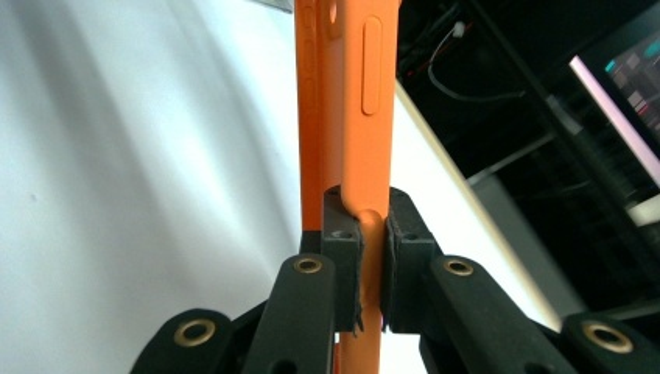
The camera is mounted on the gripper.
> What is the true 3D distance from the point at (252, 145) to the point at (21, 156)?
About 11 centimetres apart.
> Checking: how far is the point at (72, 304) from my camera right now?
Maybe 12 centimetres.
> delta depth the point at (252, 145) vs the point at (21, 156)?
Around 8 centimetres, I think.
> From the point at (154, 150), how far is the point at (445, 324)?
~16 centimetres
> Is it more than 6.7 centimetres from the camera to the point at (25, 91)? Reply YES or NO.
YES
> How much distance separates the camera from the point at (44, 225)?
It's roughly 12 centimetres from the lens.
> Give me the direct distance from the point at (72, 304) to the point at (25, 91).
Estimated: 10 centimetres.
